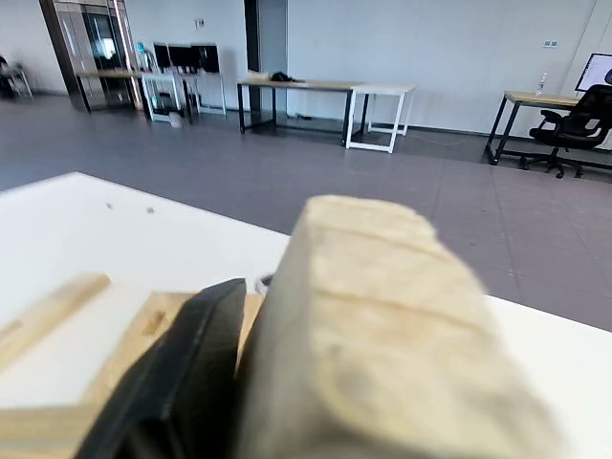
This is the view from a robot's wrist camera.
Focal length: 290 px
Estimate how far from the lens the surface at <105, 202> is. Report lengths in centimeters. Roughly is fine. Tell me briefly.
Somewhere near 55 centimeters.

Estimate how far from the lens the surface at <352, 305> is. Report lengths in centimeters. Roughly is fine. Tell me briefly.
Somewhere near 7 centimeters.

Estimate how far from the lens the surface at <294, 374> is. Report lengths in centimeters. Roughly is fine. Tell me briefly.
Somewhere near 5 centimeters.

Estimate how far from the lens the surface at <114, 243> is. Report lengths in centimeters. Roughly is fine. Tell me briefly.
Somewhere near 45 centimeters.

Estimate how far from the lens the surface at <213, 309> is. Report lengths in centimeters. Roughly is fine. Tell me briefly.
Somewhere near 7 centimeters.

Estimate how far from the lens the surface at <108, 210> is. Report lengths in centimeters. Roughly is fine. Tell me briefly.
Somewhere near 53 centimeters.

